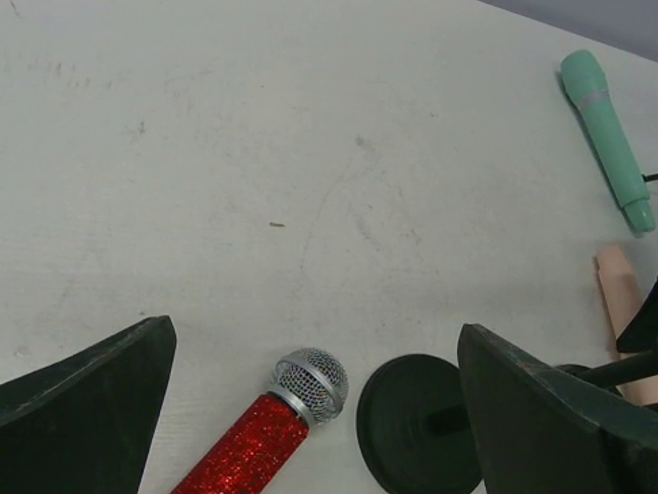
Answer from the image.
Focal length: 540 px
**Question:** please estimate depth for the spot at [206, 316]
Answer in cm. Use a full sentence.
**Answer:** The distance between the lens and the spot at [206, 316] is 36.3 centimeters.

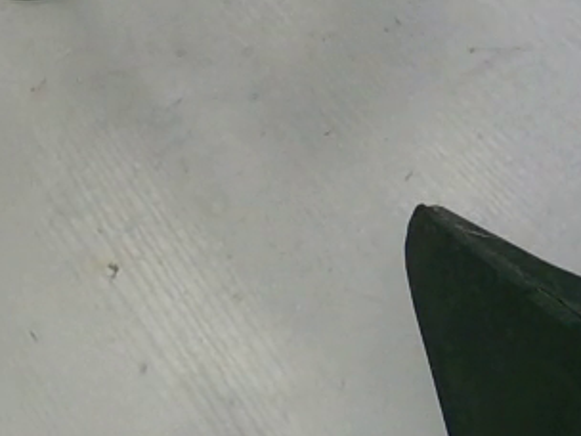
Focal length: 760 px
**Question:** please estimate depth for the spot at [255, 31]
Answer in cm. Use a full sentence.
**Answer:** The distance between the lens and the spot at [255, 31] is 34.2 centimeters.

